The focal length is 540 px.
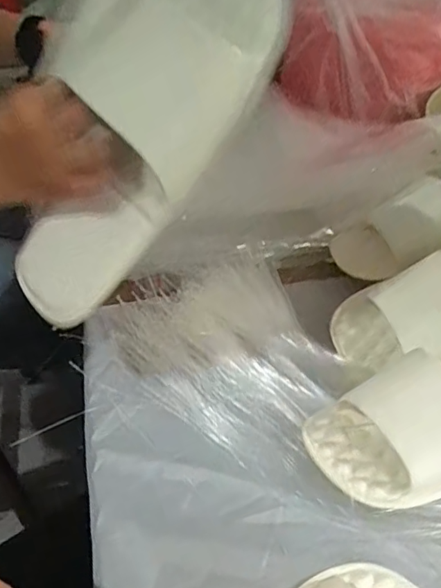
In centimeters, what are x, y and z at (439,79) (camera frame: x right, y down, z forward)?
(28.1, -27.3, 75.4)

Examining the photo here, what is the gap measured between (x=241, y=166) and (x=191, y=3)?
23.4 centimetres

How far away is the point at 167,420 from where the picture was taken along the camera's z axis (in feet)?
1.427

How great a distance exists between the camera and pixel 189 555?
354 millimetres

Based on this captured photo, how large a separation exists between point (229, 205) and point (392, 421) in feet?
1.007

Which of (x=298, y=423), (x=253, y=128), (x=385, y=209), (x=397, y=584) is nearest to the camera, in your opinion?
(x=397, y=584)

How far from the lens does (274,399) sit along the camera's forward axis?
1.491 ft

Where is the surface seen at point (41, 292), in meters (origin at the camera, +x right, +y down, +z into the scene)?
(-0.137, 0.000, 0.408)

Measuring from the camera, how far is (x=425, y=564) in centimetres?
36.3

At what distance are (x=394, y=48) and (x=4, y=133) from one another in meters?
0.558

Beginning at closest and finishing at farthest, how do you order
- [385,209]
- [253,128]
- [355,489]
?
[355,489] < [385,209] < [253,128]

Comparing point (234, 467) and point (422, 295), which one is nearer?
point (234, 467)

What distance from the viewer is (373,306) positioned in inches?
20.21

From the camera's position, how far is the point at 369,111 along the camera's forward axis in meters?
0.774

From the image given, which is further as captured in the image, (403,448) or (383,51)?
(383,51)

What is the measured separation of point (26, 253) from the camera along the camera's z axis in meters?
0.414

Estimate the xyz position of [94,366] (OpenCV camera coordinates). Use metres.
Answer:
(-0.115, 0.066, 0.480)

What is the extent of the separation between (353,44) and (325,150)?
16.7 centimetres

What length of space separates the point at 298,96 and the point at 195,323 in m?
0.500

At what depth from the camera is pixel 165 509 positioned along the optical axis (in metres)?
0.379

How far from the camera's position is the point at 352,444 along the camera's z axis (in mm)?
409

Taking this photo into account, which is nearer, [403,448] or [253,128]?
[403,448]

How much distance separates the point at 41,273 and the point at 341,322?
0.267m
